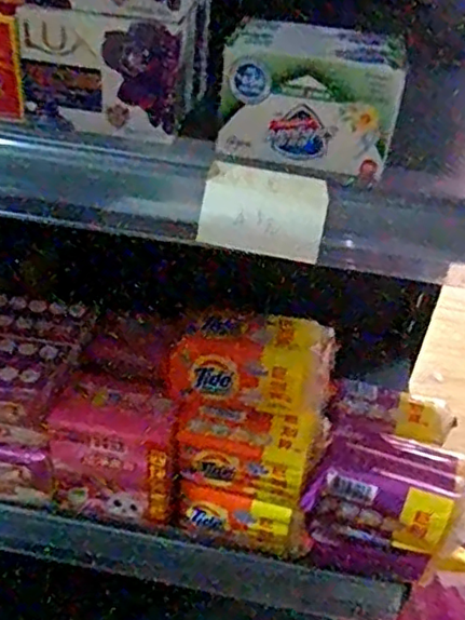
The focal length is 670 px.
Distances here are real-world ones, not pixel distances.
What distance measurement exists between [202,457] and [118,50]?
317 millimetres

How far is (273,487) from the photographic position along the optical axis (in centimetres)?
53.9

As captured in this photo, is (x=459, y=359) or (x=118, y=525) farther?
(x=459, y=359)

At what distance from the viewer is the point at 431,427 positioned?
2.099 feet

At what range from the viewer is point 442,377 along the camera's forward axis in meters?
1.53

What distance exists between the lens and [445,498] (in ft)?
1.66

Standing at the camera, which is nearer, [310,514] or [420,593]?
[310,514]

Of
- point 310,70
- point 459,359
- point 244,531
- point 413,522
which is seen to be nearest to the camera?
point 310,70

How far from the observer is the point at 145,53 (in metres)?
0.38

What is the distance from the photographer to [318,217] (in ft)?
1.24

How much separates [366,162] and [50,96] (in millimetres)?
184

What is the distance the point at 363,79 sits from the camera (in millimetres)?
357

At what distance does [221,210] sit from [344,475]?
0.25m

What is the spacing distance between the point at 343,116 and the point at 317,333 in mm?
234

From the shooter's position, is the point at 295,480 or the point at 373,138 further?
the point at 295,480

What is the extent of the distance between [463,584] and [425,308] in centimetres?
50.8

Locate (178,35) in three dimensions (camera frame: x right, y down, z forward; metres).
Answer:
(-0.029, -0.149, 0.374)

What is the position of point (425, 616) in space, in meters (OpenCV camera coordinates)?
(0.308, 0.488, 1.036)

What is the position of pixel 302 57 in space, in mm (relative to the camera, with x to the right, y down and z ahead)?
(37, -131, 357)

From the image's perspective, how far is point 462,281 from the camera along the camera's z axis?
174.4cm

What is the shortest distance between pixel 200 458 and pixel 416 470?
0.17 m

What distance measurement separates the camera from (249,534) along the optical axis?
575 millimetres

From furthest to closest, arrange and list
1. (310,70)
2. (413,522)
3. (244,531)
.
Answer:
(244,531) → (413,522) → (310,70)
